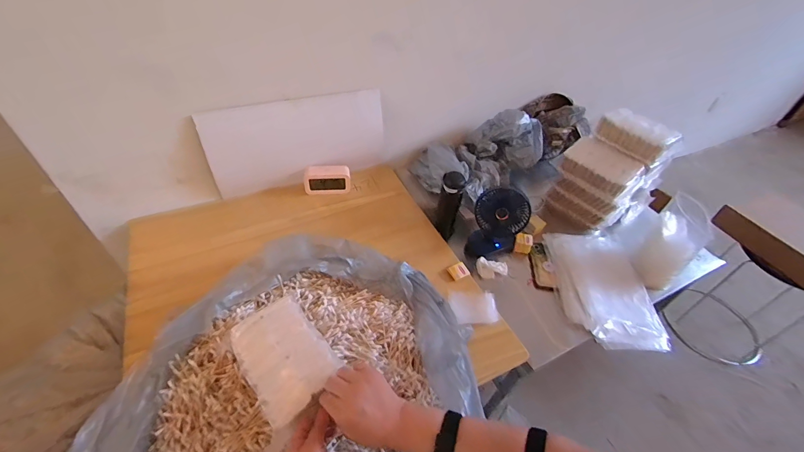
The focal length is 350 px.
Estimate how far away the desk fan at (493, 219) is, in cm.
100.3
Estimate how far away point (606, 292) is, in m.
0.93
